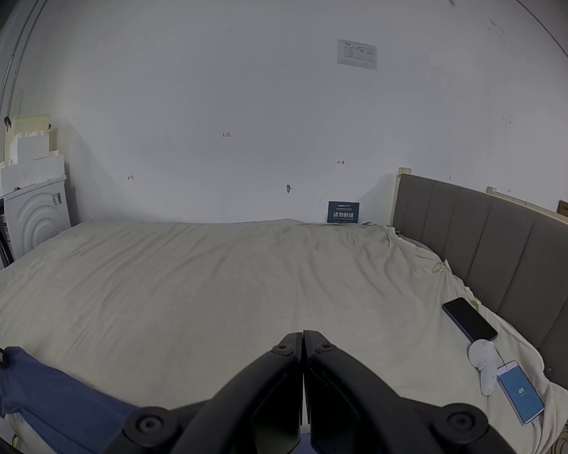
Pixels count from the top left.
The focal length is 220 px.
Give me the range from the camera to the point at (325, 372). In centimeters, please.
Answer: 7
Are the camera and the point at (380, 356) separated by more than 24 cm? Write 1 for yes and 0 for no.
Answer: 1
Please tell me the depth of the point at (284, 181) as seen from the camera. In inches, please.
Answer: 45
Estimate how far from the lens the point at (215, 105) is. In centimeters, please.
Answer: 103
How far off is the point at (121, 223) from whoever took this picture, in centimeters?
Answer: 111
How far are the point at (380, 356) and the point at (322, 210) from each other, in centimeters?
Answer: 92
